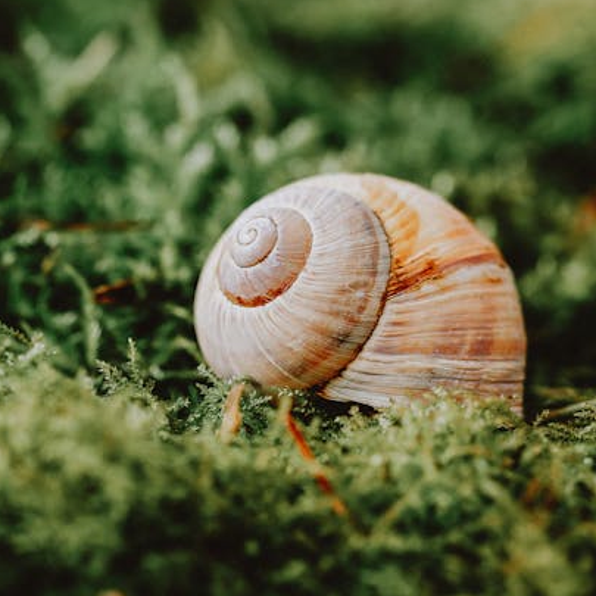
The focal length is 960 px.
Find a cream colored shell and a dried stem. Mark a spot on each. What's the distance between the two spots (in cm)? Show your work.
Cream colored shell: pixel (359, 295), depth ≈ 11.7 cm
Dried stem: pixel (309, 455), depth ≈ 10.9 cm
Difference in the image plane ≈ 2.0 cm
Depth difference = 11.7 - 10.9 = 0.8 cm
Straight-line distance = √(difference in the image plane² + depth difference²) = √(2.0² + 0.8²) = 2.2 cm
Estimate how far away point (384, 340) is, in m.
0.118
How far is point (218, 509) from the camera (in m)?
0.101
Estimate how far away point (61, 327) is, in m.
0.136
